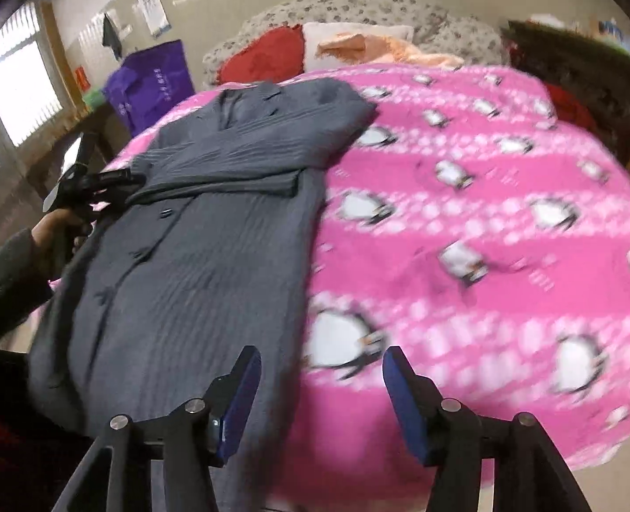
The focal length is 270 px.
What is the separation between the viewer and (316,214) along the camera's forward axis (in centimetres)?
25.2

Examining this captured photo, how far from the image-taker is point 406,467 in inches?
4.30

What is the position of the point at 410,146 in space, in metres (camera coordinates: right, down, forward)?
(0.118, -0.140, 0.306)

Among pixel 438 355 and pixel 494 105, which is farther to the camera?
pixel 494 105

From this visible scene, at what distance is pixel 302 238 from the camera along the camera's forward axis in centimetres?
22.2

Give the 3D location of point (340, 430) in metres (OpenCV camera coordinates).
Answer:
(0.015, 0.099, 0.133)

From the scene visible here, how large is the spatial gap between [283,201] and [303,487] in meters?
0.24

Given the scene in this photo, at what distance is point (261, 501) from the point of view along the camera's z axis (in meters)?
0.10

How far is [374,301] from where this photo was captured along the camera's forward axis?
0.601 ft

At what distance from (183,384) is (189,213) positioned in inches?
7.81

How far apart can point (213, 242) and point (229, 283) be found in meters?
0.06

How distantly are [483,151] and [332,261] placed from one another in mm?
244

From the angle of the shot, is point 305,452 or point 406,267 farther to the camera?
point 406,267

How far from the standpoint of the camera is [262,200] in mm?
273

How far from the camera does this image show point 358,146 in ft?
1.05

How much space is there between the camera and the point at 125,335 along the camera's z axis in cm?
17.6

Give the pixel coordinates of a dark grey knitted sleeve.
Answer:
(0,286)

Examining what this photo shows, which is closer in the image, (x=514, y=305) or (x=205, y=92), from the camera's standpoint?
(x=514, y=305)
